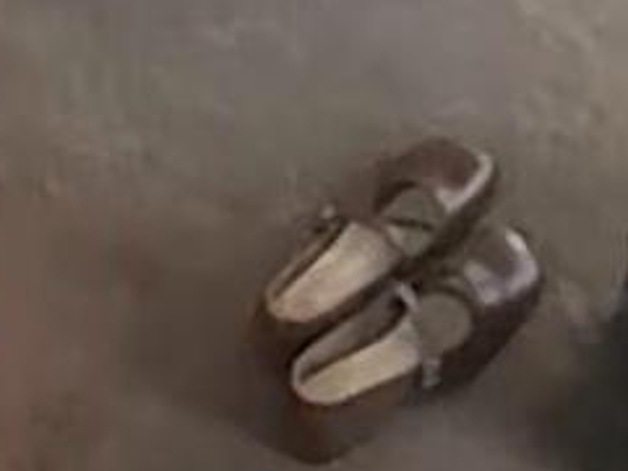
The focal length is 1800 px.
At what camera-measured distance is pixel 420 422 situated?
53.22 inches

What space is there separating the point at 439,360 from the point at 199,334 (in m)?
0.19

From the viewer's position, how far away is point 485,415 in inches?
53.40

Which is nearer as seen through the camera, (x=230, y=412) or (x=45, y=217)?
(x=230, y=412)

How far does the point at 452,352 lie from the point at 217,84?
1.071 ft

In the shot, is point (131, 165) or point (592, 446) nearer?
point (592, 446)

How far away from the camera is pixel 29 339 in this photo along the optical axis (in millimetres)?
1435

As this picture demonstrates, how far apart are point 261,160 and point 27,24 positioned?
24.2 centimetres

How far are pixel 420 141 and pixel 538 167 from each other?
10.2 cm

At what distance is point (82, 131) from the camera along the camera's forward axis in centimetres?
152.6

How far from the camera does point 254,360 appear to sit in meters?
1.36

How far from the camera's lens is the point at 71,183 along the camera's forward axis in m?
1.51

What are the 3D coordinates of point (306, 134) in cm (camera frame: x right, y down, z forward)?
(-0.6, -8.3, 149.1)

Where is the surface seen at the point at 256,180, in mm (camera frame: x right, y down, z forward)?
(-47, -44, 1482)

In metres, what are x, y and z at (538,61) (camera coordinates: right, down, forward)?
(0.186, -0.145, 1.500)

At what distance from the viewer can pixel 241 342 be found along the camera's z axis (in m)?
1.38

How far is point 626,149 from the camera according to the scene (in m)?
1.47

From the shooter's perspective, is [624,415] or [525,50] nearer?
[624,415]

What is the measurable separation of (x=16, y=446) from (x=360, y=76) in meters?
0.41

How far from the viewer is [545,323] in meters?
1.38

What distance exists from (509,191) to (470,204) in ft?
0.21
